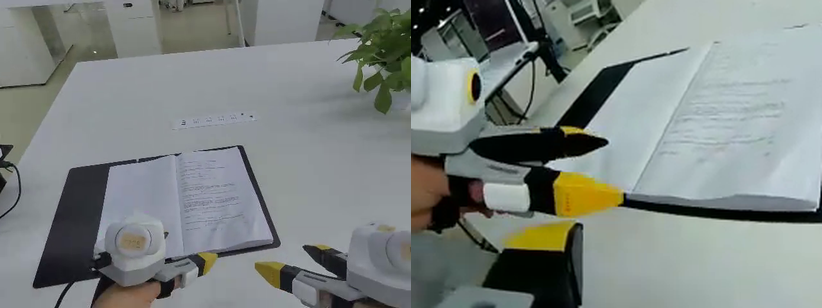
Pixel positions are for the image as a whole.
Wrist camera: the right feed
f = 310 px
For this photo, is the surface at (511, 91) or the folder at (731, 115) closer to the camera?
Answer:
the folder at (731, 115)
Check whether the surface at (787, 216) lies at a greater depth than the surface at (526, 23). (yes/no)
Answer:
no
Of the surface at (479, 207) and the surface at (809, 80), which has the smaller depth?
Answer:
the surface at (479, 207)
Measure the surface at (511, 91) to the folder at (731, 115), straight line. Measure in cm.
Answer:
about 197.1 centimetres
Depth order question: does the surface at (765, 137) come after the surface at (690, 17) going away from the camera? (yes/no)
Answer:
no
